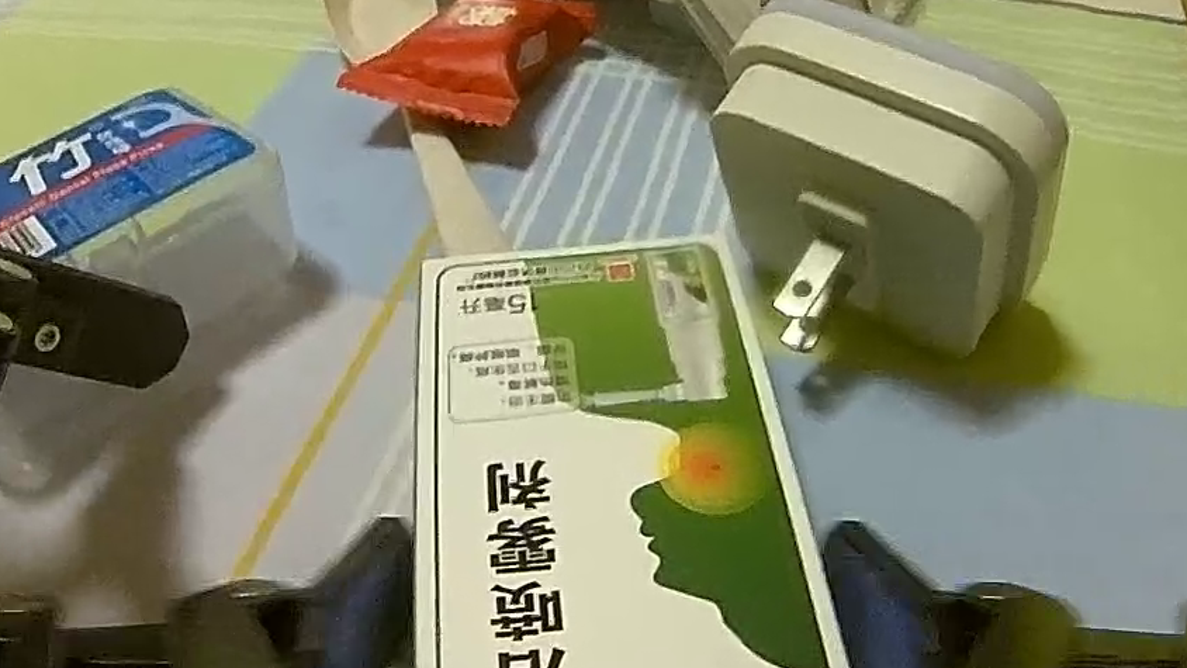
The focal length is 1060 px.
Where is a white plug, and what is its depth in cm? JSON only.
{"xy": [895, 170], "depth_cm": 16.7}
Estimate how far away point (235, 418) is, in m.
0.20
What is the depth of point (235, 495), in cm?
18.5
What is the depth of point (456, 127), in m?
0.27
